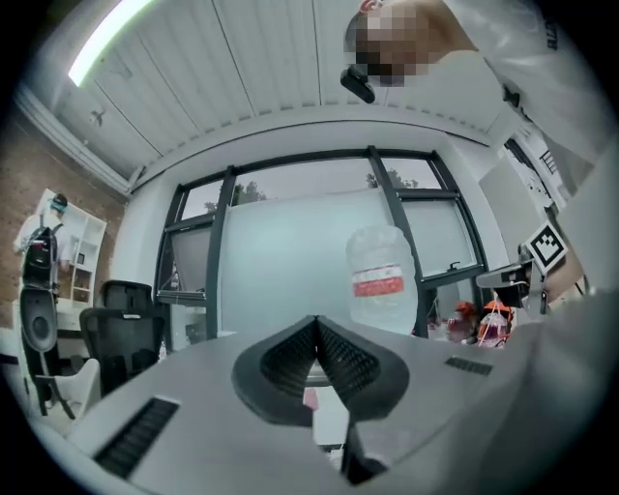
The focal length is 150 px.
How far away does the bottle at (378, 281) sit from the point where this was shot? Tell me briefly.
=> Estimated at 0.49 metres.
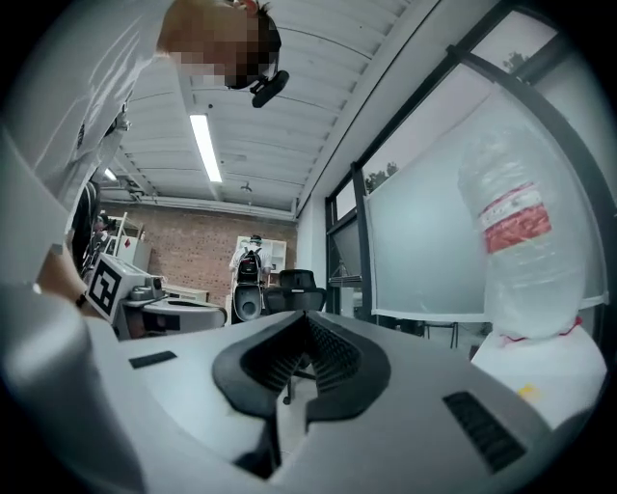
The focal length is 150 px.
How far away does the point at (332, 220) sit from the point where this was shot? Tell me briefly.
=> Estimated at 2.54 metres.
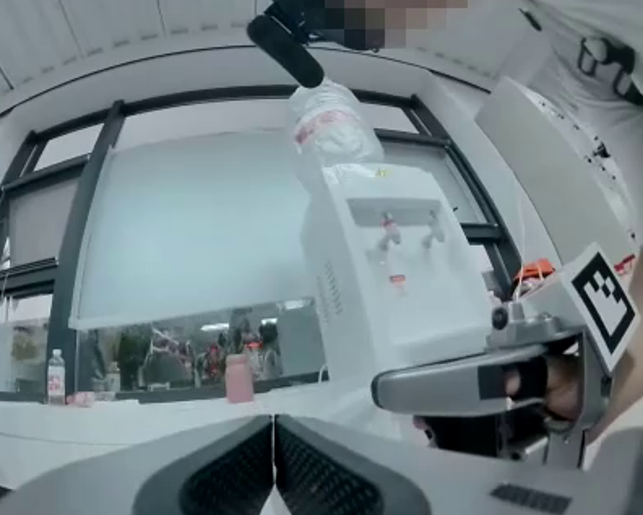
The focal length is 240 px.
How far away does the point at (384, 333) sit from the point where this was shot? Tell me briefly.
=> Estimated at 0.38 metres.
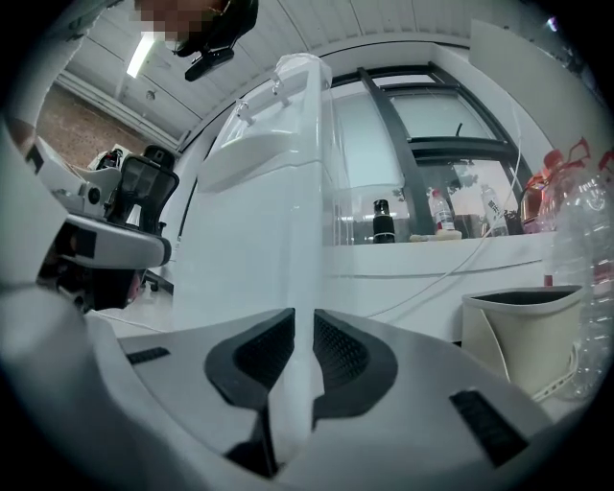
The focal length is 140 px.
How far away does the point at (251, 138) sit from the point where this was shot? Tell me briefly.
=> Estimated at 0.16 metres.
